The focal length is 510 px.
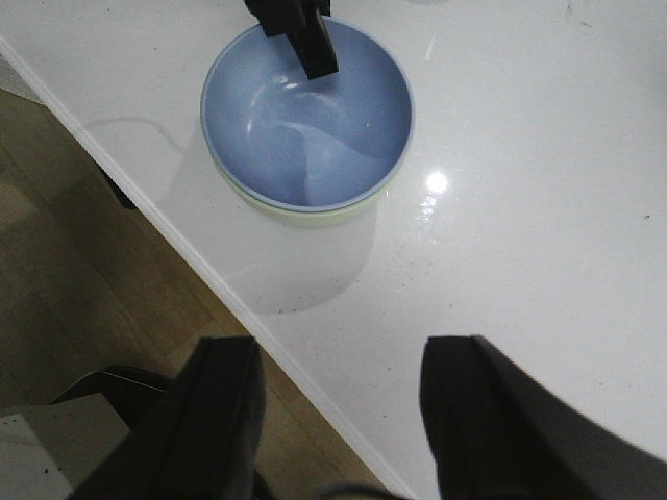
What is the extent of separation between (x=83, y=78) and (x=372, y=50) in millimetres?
240

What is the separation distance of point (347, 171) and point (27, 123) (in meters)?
1.221

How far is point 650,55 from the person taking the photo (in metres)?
0.461

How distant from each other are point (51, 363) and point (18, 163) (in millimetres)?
507

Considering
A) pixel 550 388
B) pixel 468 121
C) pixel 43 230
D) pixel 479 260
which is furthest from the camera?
pixel 43 230

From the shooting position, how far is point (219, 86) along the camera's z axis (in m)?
0.334

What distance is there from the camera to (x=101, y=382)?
0.948 meters

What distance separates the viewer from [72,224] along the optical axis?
118.9 centimetres

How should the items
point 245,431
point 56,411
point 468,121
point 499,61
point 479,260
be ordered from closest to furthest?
point 245,431, point 479,260, point 468,121, point 499,61, point 56,411

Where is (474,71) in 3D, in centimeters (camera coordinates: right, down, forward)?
(12.4, -14.3, 44.4)

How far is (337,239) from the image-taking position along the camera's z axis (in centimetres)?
37.2

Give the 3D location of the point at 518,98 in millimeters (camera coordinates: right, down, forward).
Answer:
(158, -117, 433)

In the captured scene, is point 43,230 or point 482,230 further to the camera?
point 43,230

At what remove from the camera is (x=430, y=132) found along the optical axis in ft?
1.362

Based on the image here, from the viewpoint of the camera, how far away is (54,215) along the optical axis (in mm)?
1196

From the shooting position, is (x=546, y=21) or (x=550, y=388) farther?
(x=546, y=21)

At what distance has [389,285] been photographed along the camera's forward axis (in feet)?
1.177

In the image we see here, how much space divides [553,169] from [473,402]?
14.20 inches

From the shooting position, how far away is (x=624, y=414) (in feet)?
1.083

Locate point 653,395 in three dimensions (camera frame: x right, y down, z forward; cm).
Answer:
(21.0, 10.2, 33.5)

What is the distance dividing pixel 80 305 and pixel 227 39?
866mm

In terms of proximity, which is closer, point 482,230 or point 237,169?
point 237,169

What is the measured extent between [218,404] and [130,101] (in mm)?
383
